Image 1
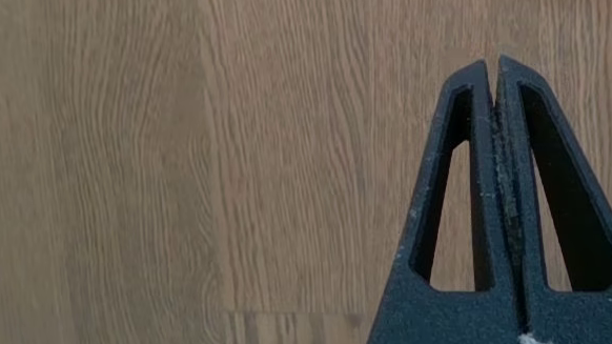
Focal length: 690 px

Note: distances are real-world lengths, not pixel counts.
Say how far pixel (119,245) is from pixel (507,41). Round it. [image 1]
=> 0.36 meters
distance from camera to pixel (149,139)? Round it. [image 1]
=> 0.57 meters
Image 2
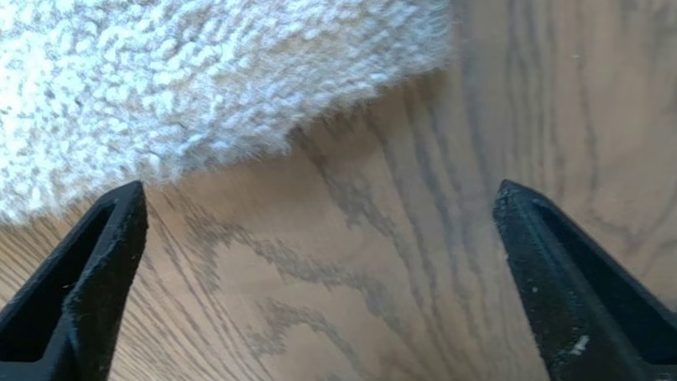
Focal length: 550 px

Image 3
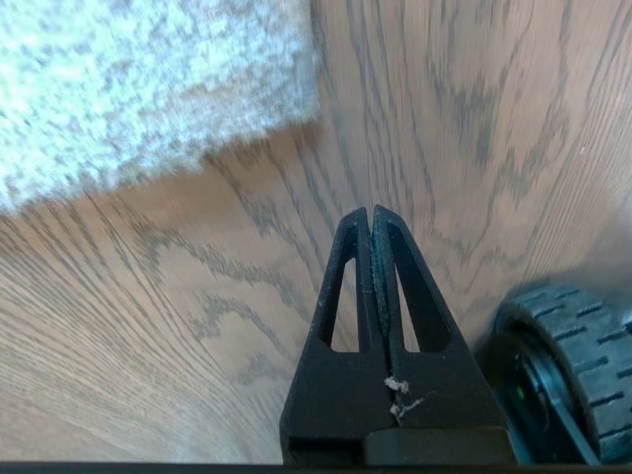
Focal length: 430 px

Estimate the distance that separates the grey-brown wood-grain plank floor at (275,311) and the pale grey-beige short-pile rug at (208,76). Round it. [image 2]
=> 0.16 meters
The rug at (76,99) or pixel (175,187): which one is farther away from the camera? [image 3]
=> Pixel (175,187)
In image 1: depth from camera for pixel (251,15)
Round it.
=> 0.52 meters
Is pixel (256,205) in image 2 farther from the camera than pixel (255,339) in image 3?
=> No
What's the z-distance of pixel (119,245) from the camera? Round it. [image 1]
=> 0.61 meters
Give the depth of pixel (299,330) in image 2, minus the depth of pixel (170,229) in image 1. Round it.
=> -0.31 meters
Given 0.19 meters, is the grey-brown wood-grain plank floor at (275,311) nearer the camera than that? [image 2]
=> No
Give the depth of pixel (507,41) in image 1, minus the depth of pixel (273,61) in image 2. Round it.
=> 0.34 meters
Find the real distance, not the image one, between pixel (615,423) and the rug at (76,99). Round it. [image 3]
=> 0.34 meters
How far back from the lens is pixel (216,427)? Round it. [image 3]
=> 0.45 meters
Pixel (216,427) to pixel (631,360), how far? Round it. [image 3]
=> 0.38 meters
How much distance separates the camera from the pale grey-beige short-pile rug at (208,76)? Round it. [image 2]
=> 0.14 meters
